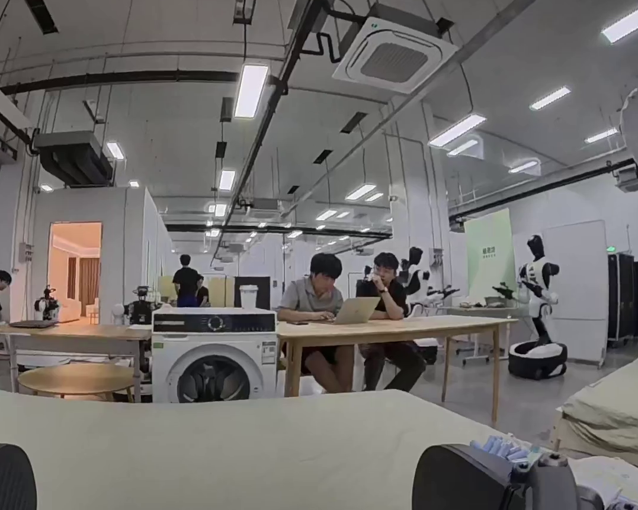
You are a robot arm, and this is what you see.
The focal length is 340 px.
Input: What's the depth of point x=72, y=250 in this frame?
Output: 5.29 m
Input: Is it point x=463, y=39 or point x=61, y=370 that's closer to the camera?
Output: point x=61, y=370
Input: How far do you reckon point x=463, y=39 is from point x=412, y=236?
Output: 3.90 m
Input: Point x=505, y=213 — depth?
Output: 4.70 m
